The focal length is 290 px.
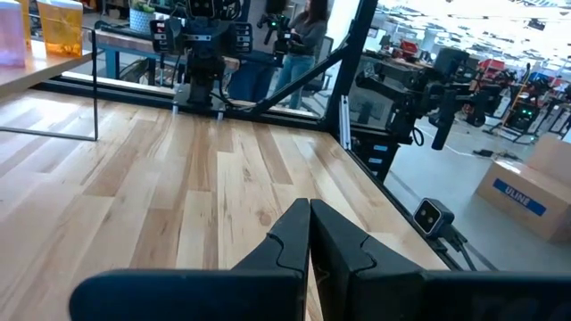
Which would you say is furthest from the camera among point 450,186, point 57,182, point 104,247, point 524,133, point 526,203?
point 524,133

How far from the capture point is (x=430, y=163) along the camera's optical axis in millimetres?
3552

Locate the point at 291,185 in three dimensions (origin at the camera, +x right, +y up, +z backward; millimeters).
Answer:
(6, -39, -517)

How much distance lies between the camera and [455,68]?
31.60 inches

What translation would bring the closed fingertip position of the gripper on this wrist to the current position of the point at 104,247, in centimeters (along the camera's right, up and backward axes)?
(-20.4, -7.0, -19.4)

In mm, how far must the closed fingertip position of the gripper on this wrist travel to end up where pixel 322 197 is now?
399

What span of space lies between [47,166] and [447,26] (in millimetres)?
4427

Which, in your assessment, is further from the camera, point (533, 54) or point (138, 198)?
point (533, 54)

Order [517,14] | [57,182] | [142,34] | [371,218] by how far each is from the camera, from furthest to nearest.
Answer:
1. [517,14]
2. [142,34]
3. [371,218]
4. [57,182]

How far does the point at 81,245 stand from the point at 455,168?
406.4 cm

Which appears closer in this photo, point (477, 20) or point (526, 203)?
point (526, 203)

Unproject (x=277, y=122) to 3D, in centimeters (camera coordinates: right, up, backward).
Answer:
(-2.9, 11.1, -78.7)

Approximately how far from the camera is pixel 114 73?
158.7cm

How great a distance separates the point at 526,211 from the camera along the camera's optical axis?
2677 millimetres

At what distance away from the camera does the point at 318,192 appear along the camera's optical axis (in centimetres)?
51.6

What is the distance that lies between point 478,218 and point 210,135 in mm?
2747

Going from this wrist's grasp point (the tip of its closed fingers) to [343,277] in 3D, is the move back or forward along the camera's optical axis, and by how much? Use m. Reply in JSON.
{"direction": "back", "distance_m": 0.042}

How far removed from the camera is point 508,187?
284.5 cm

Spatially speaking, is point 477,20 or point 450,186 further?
point 477,20

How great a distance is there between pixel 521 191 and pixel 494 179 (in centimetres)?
27.3

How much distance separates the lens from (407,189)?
108.07 inches

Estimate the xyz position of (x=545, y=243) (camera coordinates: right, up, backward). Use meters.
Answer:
(2.206, -0.690, -2.444)

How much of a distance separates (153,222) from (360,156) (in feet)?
2.159

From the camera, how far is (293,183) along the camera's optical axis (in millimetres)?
522

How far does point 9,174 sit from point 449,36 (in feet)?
14.673

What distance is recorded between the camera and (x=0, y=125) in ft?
1.533

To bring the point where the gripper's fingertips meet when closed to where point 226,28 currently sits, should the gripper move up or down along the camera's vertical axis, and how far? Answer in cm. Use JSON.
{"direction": "up", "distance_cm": 27.5}
